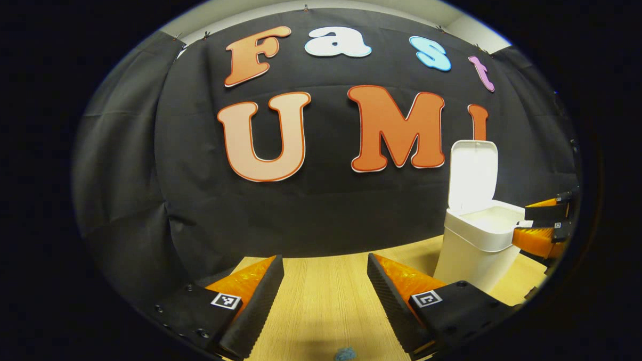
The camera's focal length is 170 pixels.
<question>i need the depth for the light wood-grain bench at 324,297</question>
<answer>42.4cm</answer>
<question>So how far away from us is the black cloth backdrop at 324,212 in this picture?</question>
<answer>62.9cm</answer>
<question>Out of the point at 225,94 and the point at 260,249, which is closer in?</question>
<answer>The point at 225,94</answer>
<question>Camera-to-point at 357,264 range?</question>
<answer>60.5cm</answer>
<question>distance from camera to the point at 374,242?</question>
<answer>65.7cm</answer>
<question>Estimate how far from the lens the point at 249,181 is.</question>
<answer>61.0cm</answer>
